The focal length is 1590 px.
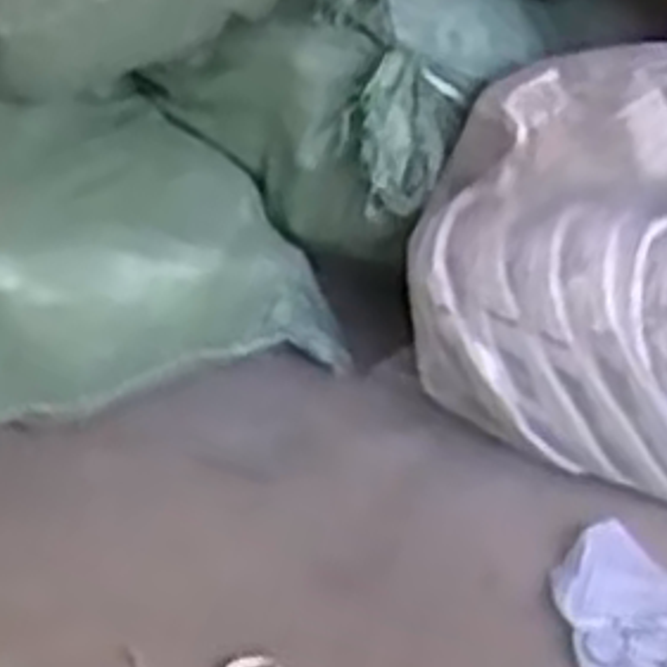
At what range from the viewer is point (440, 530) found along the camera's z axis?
1.171 m

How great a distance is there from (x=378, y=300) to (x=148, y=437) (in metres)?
0.257

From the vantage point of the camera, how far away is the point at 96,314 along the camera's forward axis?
1.250 meters

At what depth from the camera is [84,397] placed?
1260mm

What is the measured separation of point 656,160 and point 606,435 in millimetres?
194

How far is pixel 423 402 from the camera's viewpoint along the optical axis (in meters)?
1.261

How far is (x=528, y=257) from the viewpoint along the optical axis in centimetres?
111.0

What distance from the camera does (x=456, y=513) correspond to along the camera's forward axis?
1173 mm

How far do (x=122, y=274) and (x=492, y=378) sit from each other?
0.305m

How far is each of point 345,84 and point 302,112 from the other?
45mm

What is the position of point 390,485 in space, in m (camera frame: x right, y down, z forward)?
(0.044, 0.114, 1.220)

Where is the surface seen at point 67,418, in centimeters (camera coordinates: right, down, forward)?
(-21.3, 6.7, 129.7)

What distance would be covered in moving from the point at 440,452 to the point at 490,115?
25.9 centimetres

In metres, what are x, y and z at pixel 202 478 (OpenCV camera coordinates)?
(-0.103, 0.113, 1.282)

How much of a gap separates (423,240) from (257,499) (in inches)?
9.46

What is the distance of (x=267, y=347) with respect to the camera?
1365 millimetres

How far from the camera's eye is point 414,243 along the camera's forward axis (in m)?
1.213

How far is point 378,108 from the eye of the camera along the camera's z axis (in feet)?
4.221
